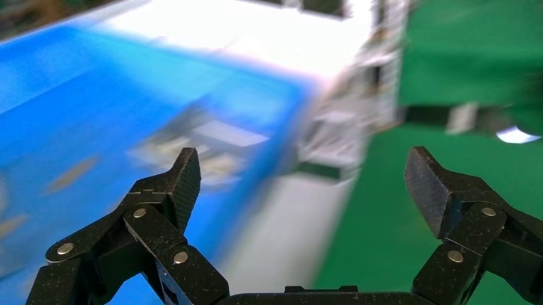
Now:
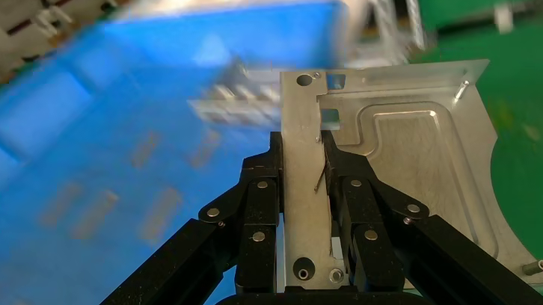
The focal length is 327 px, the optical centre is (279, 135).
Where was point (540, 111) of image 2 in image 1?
hidden
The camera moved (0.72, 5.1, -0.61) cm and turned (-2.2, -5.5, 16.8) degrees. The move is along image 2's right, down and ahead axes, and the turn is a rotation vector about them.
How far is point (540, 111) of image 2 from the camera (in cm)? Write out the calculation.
Match in image 1: hidden, so can't triangulate
Depth by eye: about 48.8 cm
